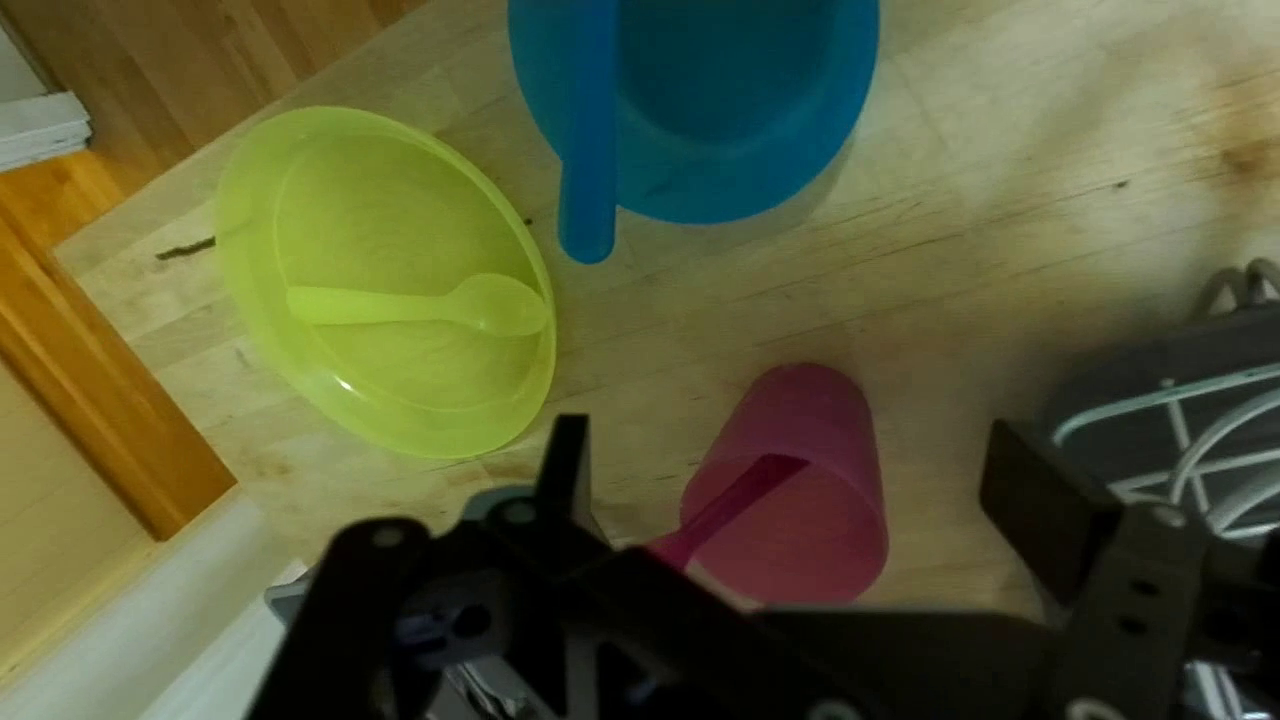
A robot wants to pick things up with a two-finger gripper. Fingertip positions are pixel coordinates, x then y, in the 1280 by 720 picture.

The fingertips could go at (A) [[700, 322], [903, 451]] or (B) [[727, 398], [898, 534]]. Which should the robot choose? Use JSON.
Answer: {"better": "B", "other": "slips"}

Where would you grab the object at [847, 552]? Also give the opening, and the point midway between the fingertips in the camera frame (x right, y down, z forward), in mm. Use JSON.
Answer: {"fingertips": [[683, 448], [908, 501]], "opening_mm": 90, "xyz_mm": [58, 44, 294]}

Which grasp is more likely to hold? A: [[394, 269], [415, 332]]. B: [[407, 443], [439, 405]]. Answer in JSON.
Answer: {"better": "A", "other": "slips"}

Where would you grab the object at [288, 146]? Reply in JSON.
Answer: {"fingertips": [[379, 260], [438, 333]]}

